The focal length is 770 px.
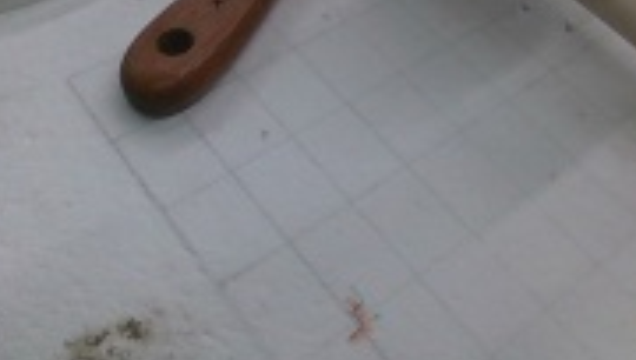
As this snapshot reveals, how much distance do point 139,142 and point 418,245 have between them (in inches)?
2.89

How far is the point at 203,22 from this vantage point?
0.652 feet

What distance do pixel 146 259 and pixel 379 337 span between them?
55 millimetres

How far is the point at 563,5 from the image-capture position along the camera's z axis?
0.244 m

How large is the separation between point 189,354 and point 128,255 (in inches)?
1.06

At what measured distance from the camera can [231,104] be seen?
0.203 meters

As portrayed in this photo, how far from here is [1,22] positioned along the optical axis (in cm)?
20.5

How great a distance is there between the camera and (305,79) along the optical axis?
0.692ft

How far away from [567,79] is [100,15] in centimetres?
13.5

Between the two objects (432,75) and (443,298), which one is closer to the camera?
(443,298)

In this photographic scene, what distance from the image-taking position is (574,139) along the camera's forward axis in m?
0.214

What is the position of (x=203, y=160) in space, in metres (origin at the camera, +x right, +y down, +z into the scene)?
(-0.029, -0.005, 0.192)

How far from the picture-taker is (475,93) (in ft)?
0.715

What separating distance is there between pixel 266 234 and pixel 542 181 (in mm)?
74

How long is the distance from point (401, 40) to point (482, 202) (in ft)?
0.184

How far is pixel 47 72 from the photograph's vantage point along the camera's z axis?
19.9 cm

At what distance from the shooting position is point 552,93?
0.729 ft

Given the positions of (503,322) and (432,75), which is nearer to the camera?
(503,322)

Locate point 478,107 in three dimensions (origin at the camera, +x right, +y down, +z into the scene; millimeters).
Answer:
(44, -20, 215)

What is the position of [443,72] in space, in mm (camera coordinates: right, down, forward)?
(35, -31, 220)
